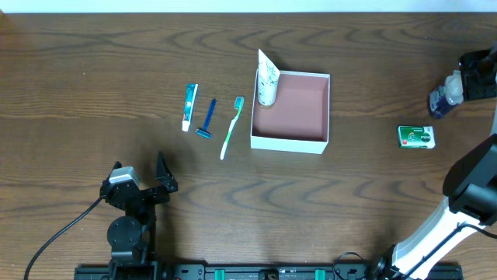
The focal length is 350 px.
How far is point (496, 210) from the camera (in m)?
0.514
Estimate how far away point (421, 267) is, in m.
0.643
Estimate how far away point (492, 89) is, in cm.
74.5
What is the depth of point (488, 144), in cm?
48.5
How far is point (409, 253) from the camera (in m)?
0.643
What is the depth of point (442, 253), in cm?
60.7
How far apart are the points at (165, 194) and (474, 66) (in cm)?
69.1
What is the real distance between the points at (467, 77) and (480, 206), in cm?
35.3
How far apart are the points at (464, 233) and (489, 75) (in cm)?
31.6
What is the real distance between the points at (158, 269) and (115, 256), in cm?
10.8
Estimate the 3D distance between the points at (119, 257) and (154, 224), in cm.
12.0
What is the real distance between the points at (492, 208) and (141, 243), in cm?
55.3
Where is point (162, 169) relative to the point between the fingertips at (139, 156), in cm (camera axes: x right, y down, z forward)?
6.3, 2.4, -5.3
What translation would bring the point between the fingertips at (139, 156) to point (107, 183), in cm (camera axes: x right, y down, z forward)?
-4.9, 5.2, -4.9
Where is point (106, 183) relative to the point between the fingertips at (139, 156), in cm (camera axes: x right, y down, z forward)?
-5.2, 5.2, -4.8
